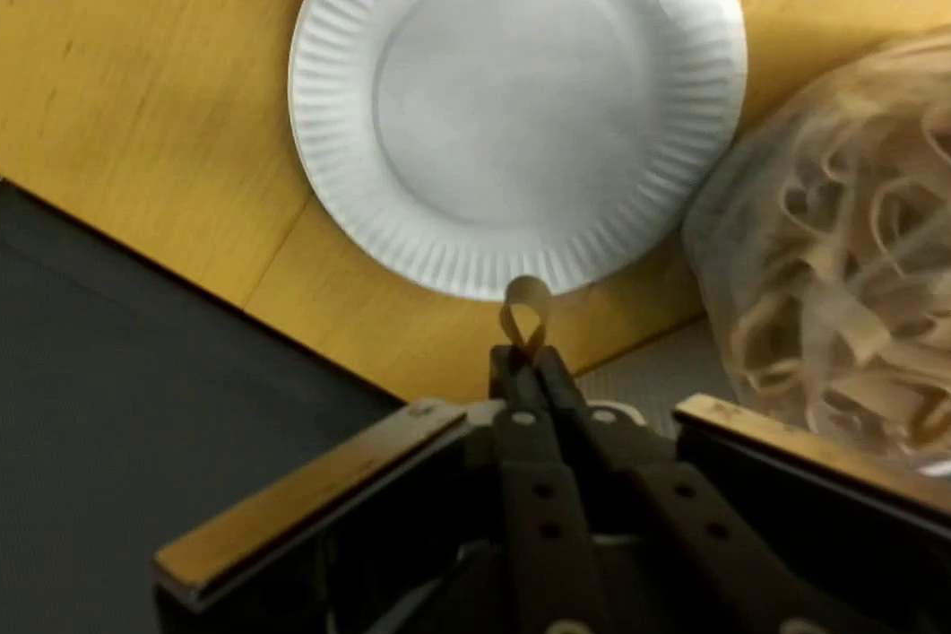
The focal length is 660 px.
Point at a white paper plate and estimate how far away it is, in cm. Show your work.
Location: (514, 124)
Edges: (298, 149), (722, 149)
Size in pixels = 722 - 298 = 424 px
True size: about 22.3 cm
Depth = focal length * true size / size in pixels = 660 * 22.3 / 424 = 34.7 cm
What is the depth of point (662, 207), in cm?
35.6
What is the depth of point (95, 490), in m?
0.40
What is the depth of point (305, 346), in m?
0.47
